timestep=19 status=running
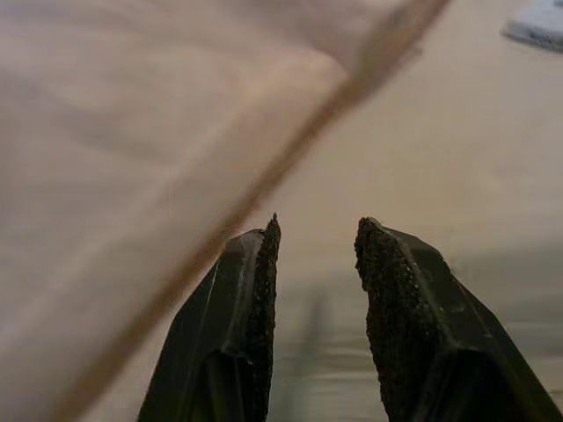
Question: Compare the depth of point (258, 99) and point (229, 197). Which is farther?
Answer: Point (258, 99)

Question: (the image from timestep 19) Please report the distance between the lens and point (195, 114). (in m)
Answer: 0.229 meters

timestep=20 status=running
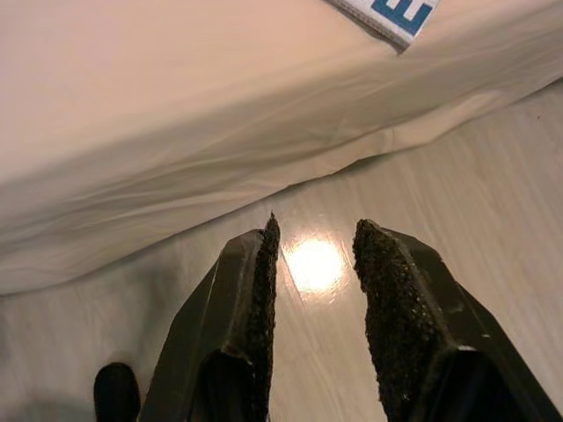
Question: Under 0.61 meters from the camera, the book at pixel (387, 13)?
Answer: Yep

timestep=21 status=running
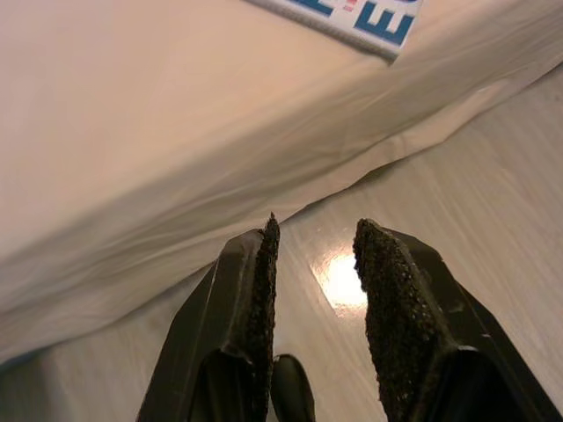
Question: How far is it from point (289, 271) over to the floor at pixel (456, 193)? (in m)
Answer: 0.376 meters

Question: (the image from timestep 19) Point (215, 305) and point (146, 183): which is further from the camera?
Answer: Point (146, 183)

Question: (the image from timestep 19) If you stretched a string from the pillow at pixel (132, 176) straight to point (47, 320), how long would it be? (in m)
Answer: 0.085 meters

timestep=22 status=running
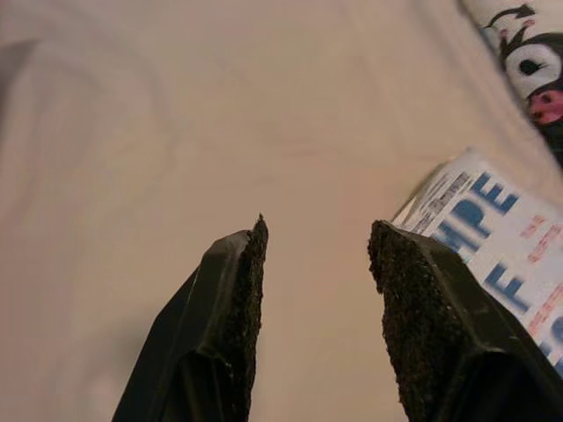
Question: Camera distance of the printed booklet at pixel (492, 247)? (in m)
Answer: 0.337 meters

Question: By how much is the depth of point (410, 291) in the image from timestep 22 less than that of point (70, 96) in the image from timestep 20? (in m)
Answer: 0.179 meters

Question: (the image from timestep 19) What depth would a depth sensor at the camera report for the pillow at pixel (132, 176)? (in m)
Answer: 0.206 meters

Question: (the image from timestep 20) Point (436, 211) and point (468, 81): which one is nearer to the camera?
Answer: Point (468, 81)

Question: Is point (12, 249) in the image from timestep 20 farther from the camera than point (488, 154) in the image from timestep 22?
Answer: Nope

